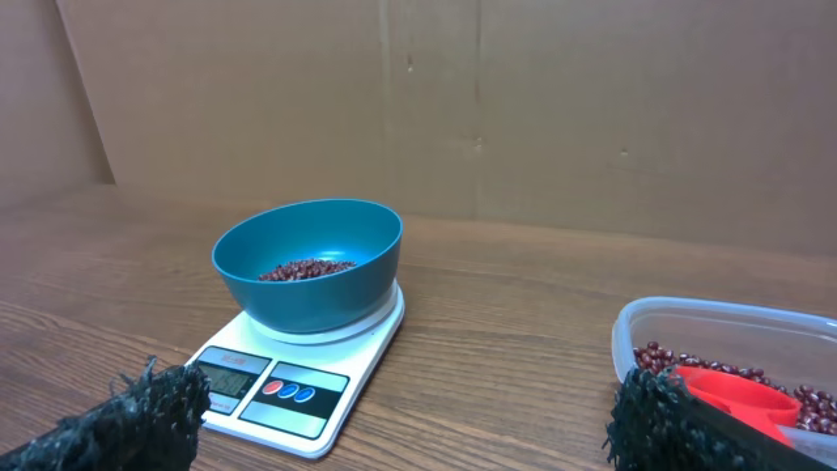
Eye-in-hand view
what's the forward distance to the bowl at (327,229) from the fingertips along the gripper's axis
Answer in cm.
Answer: 34.9 cm
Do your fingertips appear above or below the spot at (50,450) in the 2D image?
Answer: above
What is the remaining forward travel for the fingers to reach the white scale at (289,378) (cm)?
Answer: 18.3 cm
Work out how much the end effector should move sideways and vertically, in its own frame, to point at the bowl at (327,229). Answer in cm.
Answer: 9.7 cm left / 11.6 cm down
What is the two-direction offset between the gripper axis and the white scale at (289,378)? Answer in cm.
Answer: 10.0 cm left / 17.1 cm down
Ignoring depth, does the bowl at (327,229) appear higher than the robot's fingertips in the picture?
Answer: yes
